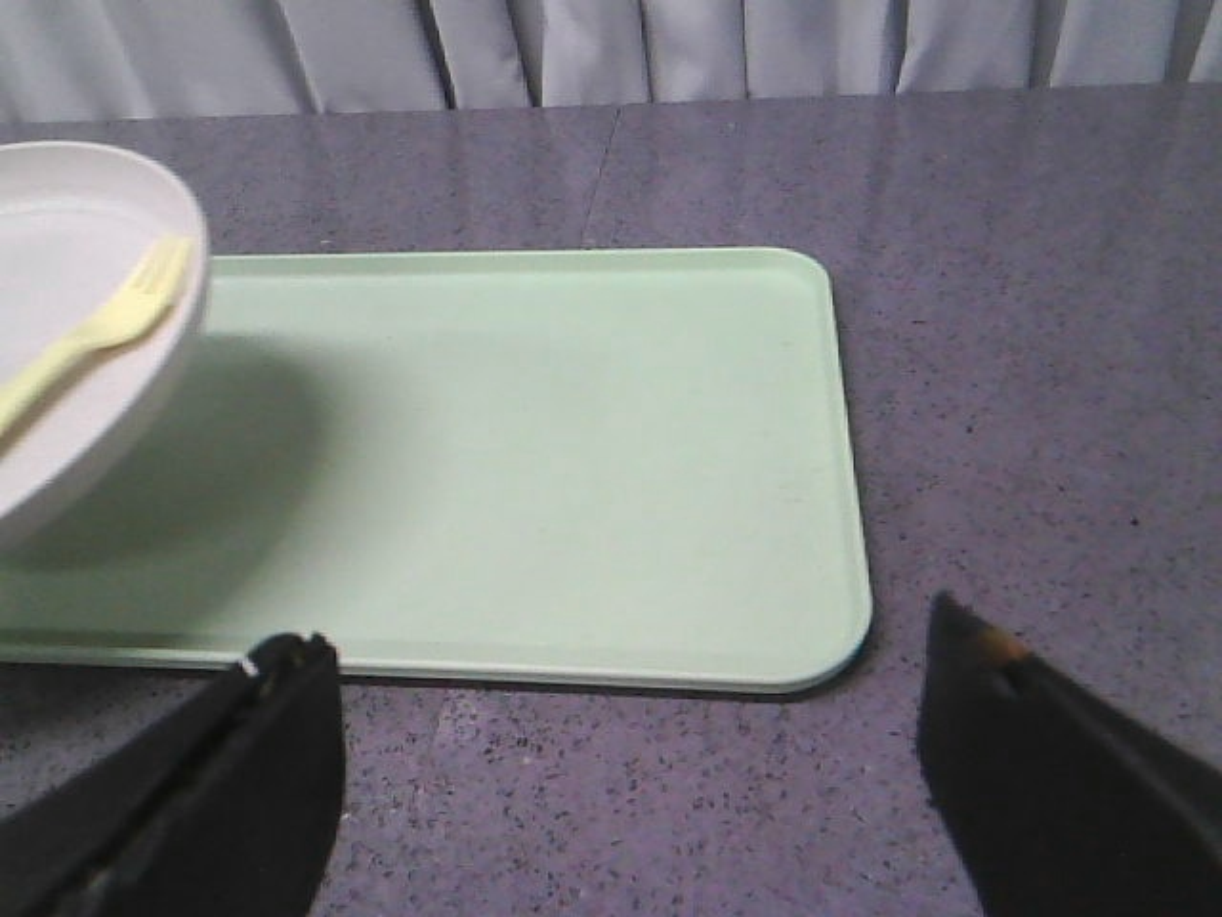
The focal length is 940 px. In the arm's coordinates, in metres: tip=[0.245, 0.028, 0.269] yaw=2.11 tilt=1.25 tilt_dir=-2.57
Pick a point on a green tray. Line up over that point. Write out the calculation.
Green tray: pixel (527, 467)
Going straight down, the gripper lands: below the image
Error right in the image: about -0.054 m
Error up in the image: about 0.221 m
Image right, in the arm's axes = (cos(yaw), sin(yaw)) = (cos(2.11), sin(2.11)) = (-0.513, 0.858)
Image up, in the arm's axes = (-sin(yaw), cos(yaw)) = (-0.858, -0.513)
Move = error right * image right + error up * image up = -0.054 * (-0.513, 0.858) + 0.221 * (-0.858, -0.513) = (-0.162, -0.160) m
Target = tip + move = (0.245, 0.028) + (-0.162, -0.160) = (0.083, -0.132) m
Length of the move = sqrt((-0.162)^2 + (-0.160)^2) = 0.228 m
Already lined up (within 0.02 m)? 0.228 >= 0.02, so no
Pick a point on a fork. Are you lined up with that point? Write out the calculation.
Fork: pixel (142, 300)
Going straight down, the gripper lands: below the image
Error right in the image: about -0.185 m
Error up in the image: about 0.236 m
Image right, in the arm's axes = (cos(yaw), sin(yaw)) = (cos(2.11), sin(2.11)) = (-0.513, 0.858)
Image up, in the arm's axes = (-sin(yaw), cos(yaw)) = (-0.858, -0.513)
Move = error right * image right + error up * image up = -0.185 * (-0.513, 0.858) + 0.236 * (-0.858, -0.513) = (-0.108, -0.280) m
Target = tip + move = (0.245, 0.028) + (-0.108, -0.280) = (0.137, -0.252) m
Length of the move = sqrt((-0.108)^2 + (-0.280)^2) = 0.300 m
Lined up (within 0.02 m)? 0.300 >= 0.02, so no
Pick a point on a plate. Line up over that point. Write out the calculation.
Plate: pixel (83, 205)
Going straight down, the gripper lands: below the image
Error right in the image: about -0.229 m
Error up in the image: about 0.298 m
Image right, in the arm's axes = (cos(yaw), sin(yaw)) = (cos(2.11), sin(2.11)) = (-0.513, 0.858)
Image up, in the arm's axes = (-sin(yaw), cos(yaw)) = (-0.858, -0.513)
Move = error right * image right + error up * image up = -0.229 * (-0.513, 0.858) + 0.298 * (-0.858, -0.513) = (-0.138, -0.349) m
Target = tip + move = (0.245, 0.028) + (-0.138, -0.349) = (0.107, -0.321) m
Length of the move = sqrt((-0.138)^2 + (-0.349)^2) = 0.375 m
Already lined up (within 0.02 m)? 0.375 >= 0.02, so no
